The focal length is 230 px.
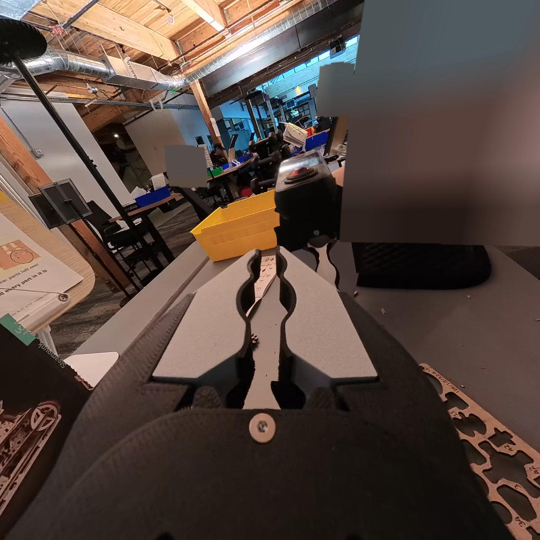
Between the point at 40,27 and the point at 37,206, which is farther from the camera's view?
the point at 40,27

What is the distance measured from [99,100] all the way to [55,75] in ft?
2.52

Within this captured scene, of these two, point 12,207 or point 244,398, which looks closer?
point 244,398

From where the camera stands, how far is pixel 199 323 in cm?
8.1

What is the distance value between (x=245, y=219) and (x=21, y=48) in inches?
79.88

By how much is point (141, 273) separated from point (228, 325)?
356.1 centimetres

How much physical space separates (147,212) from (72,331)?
1430 millimetres

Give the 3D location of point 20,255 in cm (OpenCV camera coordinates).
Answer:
(-35.1, -2.1, 31.9)

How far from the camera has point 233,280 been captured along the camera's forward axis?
10.3 centimetres

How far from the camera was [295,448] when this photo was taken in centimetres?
4.7

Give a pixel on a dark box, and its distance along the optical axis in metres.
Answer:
(35,438), 0.232 metres

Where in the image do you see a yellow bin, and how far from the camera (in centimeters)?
(239, 227), 55.3 centimeters

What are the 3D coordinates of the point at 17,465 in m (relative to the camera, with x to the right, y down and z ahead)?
(-0.242, 0.187, 0.217)

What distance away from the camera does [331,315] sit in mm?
84

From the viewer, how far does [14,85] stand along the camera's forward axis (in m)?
3.55

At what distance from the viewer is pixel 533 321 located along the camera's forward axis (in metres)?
0.22

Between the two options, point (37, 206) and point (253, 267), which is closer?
point (253, 267)

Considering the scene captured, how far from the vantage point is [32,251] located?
1.086 feet

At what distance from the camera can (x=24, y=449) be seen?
0.22m
